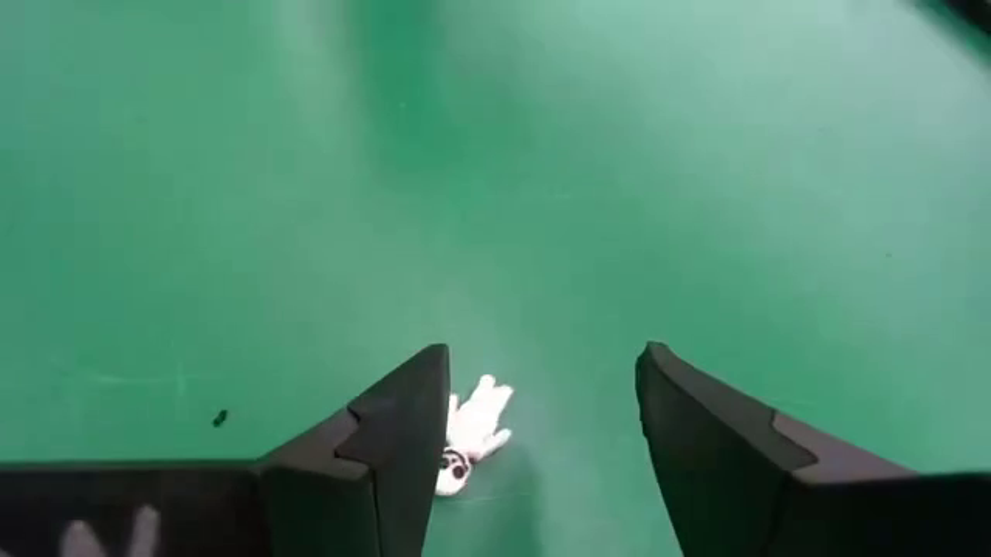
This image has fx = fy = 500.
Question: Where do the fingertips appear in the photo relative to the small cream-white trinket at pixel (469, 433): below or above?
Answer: Above.

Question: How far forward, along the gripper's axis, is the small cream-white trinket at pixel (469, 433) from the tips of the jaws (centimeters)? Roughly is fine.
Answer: 2cm.

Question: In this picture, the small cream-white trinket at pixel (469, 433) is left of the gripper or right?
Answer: Left.

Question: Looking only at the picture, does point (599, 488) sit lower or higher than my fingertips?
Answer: Lower.

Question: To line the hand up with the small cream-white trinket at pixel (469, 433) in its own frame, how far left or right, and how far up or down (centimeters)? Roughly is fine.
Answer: Left by 2cm, down by 3cm.

